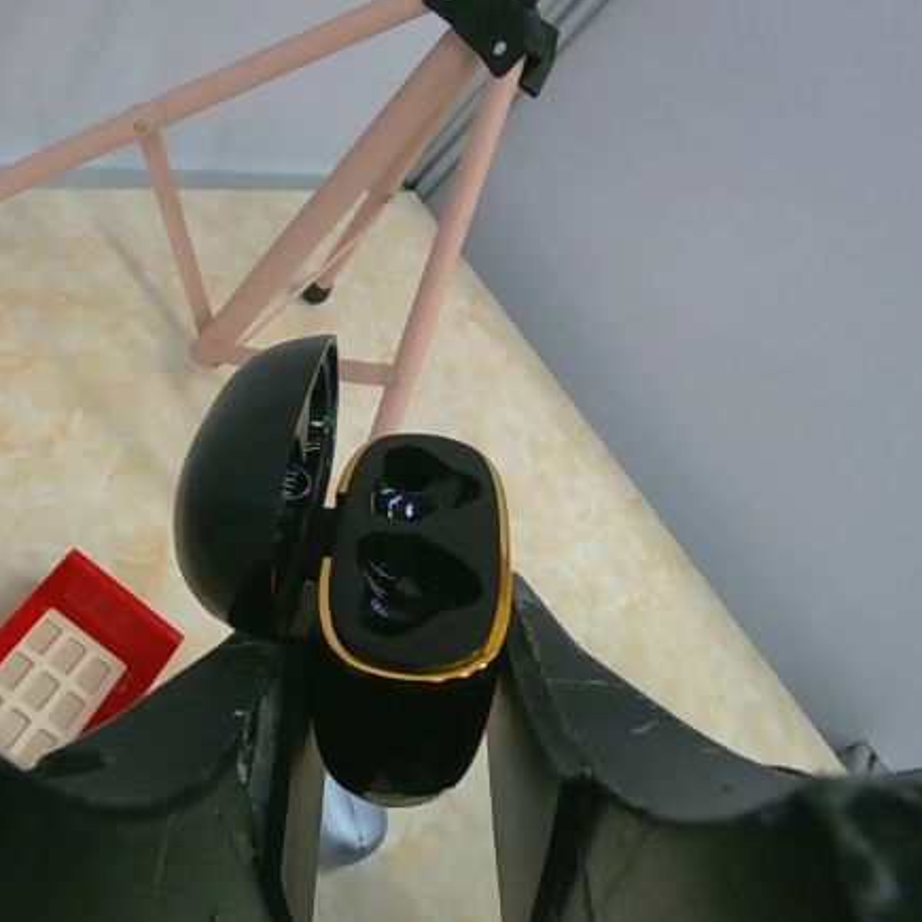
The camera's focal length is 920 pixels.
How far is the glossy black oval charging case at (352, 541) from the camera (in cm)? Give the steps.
Physical size ~ 5.0 cm
Edge pixels: (230, 380), (486, 718)
Size in the image = sqrt((486 - 230)**2 + (718 - 380)**2) = 424 px
Distance = focal length * physical size / size in the image = 920 * 5.0 / 424 = 10.8 cm
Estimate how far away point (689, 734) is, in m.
0.084
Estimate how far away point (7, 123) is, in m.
0.564
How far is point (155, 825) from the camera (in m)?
0.046
